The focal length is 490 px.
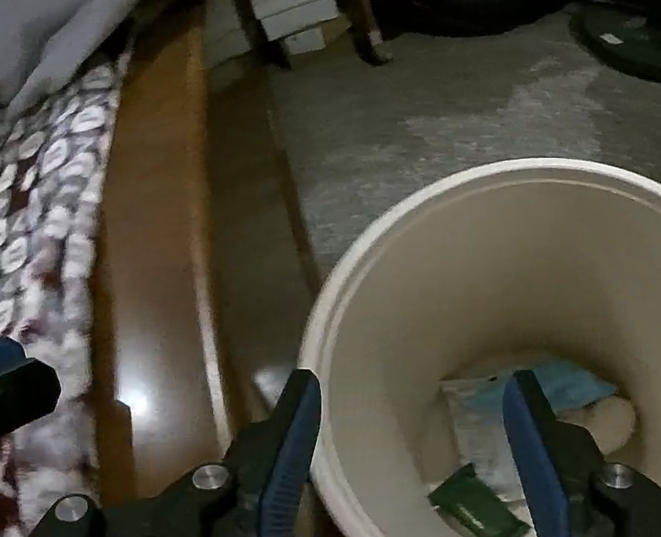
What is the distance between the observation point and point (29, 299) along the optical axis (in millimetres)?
199

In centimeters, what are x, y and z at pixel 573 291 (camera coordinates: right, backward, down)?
(19.1, -35.0, 1.9)

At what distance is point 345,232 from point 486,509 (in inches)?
19.63

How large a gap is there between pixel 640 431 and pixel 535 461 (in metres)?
0.372

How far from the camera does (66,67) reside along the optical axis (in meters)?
0.320

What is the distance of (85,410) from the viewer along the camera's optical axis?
0.176 metres

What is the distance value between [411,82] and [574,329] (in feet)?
2.282

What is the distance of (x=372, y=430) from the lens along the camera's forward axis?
317 millimetres

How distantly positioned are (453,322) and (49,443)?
0.994 feet

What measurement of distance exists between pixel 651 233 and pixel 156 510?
1.006ft

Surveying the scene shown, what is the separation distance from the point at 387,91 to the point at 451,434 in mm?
721

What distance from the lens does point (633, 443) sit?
13.93 inches

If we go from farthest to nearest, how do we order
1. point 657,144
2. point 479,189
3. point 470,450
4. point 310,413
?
point 657,144, point 470,450, point 479,189, point 310,413

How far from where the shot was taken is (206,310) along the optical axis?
19.7 cm

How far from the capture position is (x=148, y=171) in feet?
0.862

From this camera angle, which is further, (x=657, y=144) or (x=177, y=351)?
(x=657, y=144)

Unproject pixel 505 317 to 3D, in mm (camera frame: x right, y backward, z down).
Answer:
(148, -391, 42)

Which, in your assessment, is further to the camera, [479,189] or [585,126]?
[585,126]

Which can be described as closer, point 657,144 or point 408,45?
point 657,144

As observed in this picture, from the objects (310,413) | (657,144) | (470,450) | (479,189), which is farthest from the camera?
(657,144)

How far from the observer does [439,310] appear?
13.95 inches

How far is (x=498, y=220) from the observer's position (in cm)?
30.8

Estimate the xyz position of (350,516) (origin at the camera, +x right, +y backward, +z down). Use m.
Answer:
(0.006, -0.203, 0.114)
